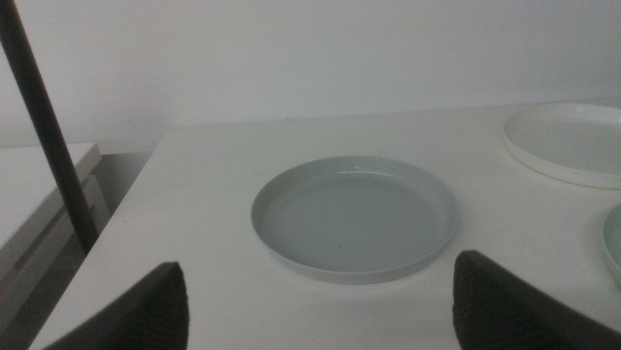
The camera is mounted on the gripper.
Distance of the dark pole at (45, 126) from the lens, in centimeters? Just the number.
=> 39.7
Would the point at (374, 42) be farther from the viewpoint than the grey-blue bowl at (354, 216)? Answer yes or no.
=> yes
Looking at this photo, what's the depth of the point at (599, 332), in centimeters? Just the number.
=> 7.7
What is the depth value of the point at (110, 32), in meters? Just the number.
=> 0.564
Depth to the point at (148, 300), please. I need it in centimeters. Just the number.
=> 9.2
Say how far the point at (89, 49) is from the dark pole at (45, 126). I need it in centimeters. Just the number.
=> 22.1
